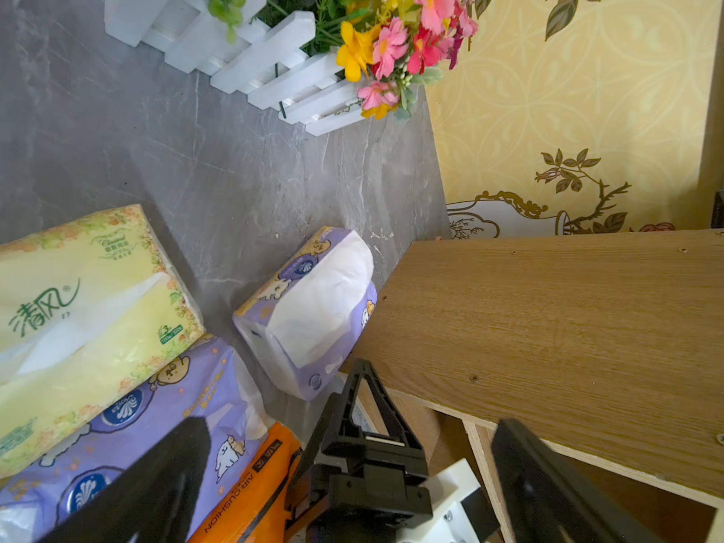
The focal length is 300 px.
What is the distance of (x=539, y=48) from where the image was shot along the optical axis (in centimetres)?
47.6

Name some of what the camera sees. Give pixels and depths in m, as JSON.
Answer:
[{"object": "yellow pack", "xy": [40, 320], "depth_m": 0.138}]

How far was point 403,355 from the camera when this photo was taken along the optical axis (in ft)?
1.155

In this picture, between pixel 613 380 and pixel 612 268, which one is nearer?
pixel 613 380

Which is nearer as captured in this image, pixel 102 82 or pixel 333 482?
pixel 333 482

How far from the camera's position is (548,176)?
55.6 cm

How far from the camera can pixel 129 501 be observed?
66mm

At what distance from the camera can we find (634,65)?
17.18 inches

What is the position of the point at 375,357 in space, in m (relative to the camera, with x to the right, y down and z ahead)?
(0.015, 0.096, 0.365)

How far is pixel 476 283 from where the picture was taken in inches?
15.46

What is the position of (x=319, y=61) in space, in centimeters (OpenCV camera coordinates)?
(-3.3, -14.7, 22.2)

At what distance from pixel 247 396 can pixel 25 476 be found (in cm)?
12.4

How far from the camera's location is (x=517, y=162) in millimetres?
569

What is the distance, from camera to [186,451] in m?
0.087

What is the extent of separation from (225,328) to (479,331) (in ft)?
0.848

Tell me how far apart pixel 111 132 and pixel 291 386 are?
0.235m

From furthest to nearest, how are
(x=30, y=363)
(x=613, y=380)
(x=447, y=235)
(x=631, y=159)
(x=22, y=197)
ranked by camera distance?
(x=447, y=235) > (x=631, y=159) > (x=613, y=380) > (x=22, y=197) > (x=30, y=363)

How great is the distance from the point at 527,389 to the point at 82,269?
0.328 meters
